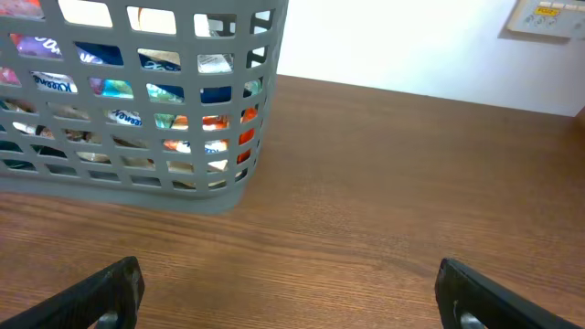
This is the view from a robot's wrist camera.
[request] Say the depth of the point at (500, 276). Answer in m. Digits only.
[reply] 0.286
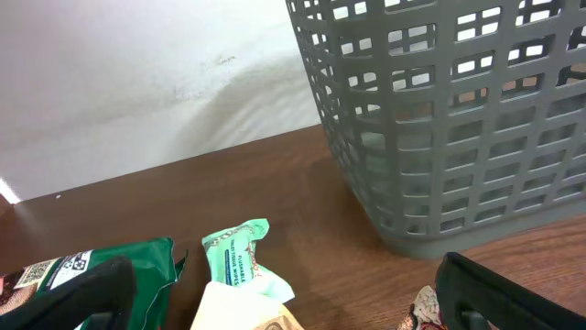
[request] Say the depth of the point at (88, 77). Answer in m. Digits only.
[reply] 0.533
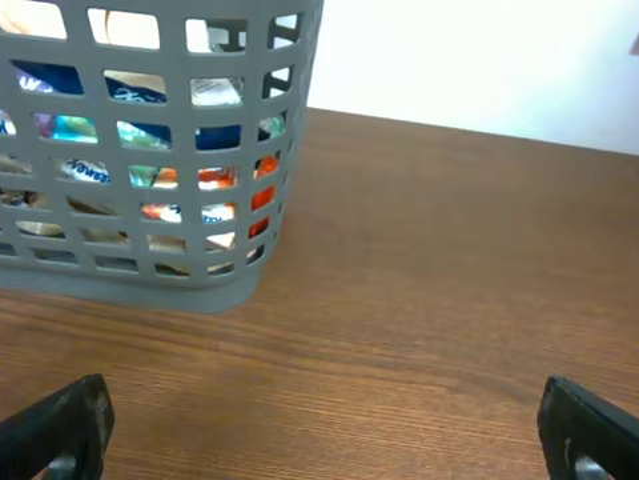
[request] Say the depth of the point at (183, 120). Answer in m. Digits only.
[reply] 0.189
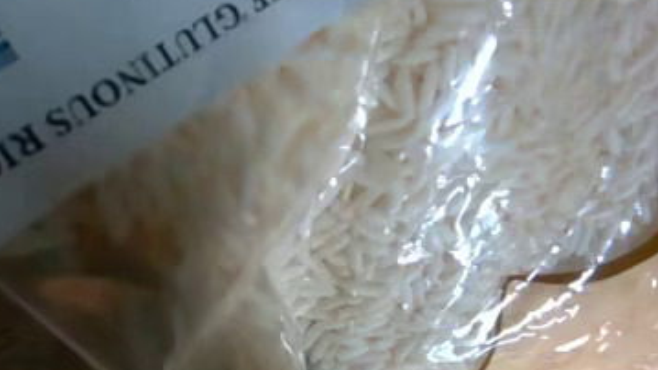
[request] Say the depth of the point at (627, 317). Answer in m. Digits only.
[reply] 0.117
